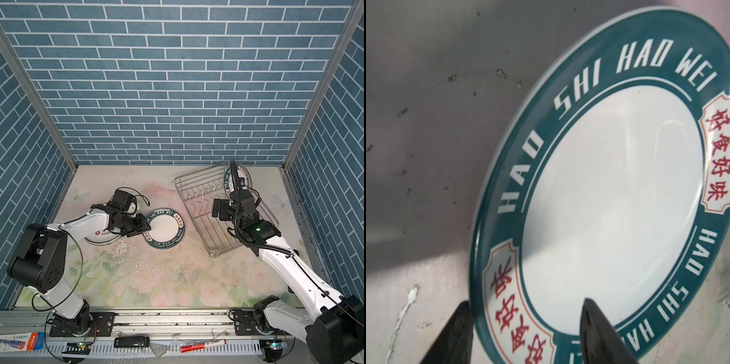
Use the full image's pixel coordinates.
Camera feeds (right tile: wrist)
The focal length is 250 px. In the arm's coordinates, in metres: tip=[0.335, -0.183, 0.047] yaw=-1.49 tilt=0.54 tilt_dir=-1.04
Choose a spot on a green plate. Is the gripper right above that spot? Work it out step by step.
Green plate: pixel (614, 193)
Spot straight below the gripper: (510, 291)
Offset right in the picture ≈ 0.068 m
Offset up in the picture ≈ 0.026 m
Picture right, in the arm's axes = (cos(yaw), sin(yaw)) = (cos(-1.49), sin(-1.49)) = (0.081, -0.997)
Picture up, in the arm's axes = (-sin(yaw), cos(yaw)) = (0.997, 0.081)
Move = offset right × picture right + offset up × picture up = 0.068 × (0.081, -0.997) + 0.026 × (0.997, 0.081) = (0.031, -0.066) m
Target = tip + move = (0.335, -0.183) + (0.031, -0.066) = (0.366, -0.249) m
Length of the move = √(0.031² + (-0.066)²) = 0.073 m
Lined up (within 0.02 m)? 0.073 ≥ 0.02, so no
